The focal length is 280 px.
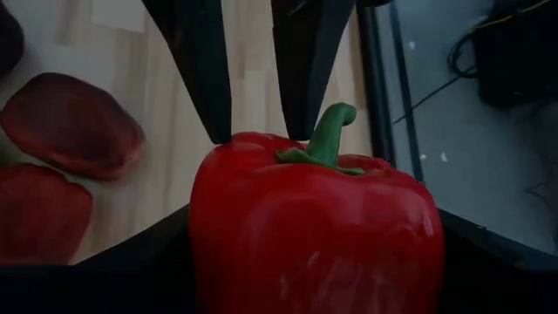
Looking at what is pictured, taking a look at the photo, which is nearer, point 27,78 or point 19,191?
point 19,191

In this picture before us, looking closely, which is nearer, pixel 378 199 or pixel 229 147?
pixel 378 199

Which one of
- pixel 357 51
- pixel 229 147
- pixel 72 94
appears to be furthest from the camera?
pixel 357 51

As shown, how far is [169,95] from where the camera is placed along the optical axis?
261mm

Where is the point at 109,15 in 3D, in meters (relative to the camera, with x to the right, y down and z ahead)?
(-0.157, -0.132, 0.257)

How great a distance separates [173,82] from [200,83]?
196 mm

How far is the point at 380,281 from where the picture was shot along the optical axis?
6.6 cm

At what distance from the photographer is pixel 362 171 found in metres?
0.085

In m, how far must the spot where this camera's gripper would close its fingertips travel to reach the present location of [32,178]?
0.164

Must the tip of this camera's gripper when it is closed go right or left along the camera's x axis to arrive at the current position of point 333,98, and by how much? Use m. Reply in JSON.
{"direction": "right", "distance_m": 0.050}

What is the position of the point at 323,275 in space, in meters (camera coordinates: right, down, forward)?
(0.009, 0.026, 0.064)

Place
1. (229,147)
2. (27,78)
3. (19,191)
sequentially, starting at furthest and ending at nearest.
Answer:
(27,78) → (19,191) → (229,147)

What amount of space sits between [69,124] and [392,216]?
7.69 inches

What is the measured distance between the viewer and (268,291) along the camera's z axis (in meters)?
0.065

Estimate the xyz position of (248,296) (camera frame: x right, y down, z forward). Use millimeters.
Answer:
(-8, 32, 67)

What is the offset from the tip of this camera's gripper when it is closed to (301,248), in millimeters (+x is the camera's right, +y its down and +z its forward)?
(-6, 1, -45)

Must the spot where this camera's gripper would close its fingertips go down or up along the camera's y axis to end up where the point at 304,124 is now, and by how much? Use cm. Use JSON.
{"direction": "up", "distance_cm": 3.3}

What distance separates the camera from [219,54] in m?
0.091

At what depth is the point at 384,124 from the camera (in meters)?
0.347

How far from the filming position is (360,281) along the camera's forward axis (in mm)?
65

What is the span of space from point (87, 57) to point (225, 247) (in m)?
0.254

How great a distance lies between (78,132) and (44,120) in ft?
0.064

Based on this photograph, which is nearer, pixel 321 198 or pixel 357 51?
pixel 321 198

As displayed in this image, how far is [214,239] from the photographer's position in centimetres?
7.3

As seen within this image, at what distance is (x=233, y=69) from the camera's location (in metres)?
0.292

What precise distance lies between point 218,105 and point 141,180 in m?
0.173

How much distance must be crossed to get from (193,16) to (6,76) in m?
0.230
